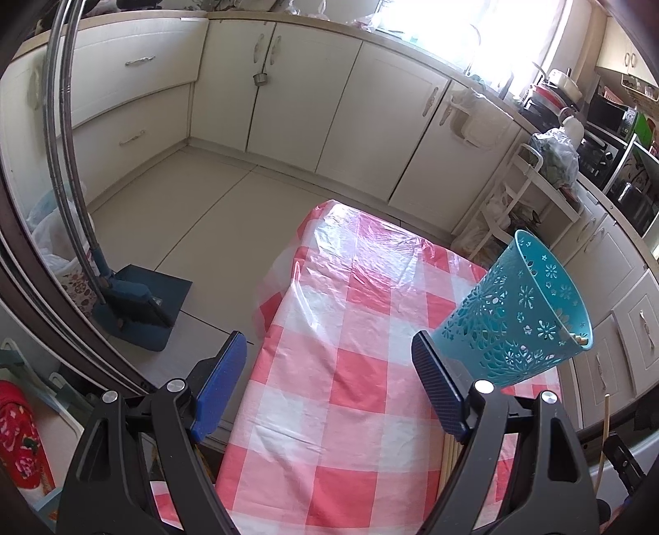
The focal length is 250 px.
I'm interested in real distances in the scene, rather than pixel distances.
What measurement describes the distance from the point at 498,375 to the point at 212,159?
4.429 feet

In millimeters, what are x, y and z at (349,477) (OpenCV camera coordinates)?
(17, 168, 151)

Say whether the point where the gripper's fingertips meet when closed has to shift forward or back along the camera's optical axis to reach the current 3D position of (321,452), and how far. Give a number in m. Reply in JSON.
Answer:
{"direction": "forward", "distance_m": 0.030}

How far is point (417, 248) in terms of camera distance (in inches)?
14.71

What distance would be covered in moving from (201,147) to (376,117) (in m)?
0.903

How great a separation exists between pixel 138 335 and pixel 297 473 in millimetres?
579

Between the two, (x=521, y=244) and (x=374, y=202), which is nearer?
(x=521, y=244)

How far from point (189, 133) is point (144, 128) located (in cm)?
36.0

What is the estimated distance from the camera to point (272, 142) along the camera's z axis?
3.471 ft

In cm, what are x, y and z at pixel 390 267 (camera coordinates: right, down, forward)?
(8.2, 0.0, 32.5)

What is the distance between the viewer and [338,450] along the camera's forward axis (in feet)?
0.542

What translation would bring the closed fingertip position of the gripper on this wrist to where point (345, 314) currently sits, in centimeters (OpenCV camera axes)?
(1.8, 1.3, 12.7)

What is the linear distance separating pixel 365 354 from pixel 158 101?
1185mm

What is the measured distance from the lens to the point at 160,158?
96.2cm

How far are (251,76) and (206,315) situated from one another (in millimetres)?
970

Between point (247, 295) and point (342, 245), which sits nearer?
point (342, 245)

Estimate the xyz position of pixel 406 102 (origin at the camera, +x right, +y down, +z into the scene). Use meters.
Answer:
(0.307, -0.645, 0.805)

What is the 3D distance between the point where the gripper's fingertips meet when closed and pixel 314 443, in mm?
109

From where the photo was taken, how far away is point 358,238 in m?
0.340

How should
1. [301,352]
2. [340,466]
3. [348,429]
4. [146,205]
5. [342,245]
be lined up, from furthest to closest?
1. [146,205]
2. [342,245]
3. [301,352]
4. [348,429]
5. [340,466]

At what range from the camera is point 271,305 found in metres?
0.349

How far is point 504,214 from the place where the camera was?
30.96 inches

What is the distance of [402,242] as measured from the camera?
1.216 feet

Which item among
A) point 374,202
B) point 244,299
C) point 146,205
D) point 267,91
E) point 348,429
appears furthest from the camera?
point 374,202

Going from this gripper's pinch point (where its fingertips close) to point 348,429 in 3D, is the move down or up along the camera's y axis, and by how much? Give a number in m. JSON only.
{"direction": "down", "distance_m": 0.101}

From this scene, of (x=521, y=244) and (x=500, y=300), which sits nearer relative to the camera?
(x=500, y=300)

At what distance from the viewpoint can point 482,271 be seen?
15.76 inches
